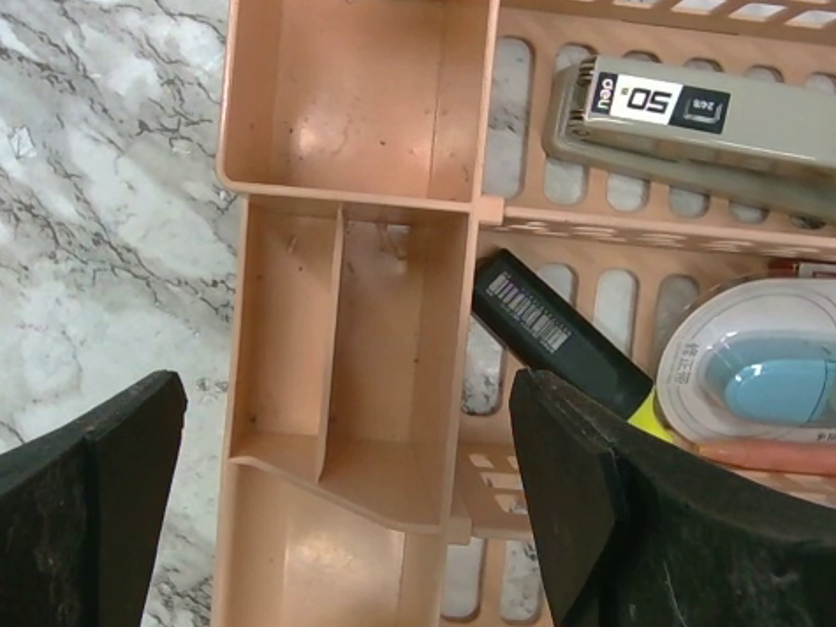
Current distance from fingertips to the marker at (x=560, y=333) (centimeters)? 11.7 cm
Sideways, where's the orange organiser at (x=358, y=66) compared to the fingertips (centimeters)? right 0.2 cm
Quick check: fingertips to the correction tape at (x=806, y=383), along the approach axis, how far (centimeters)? 4.0 cm
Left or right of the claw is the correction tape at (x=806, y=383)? right
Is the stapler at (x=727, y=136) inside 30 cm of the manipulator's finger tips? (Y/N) Y
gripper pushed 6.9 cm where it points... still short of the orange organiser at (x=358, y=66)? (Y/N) Y
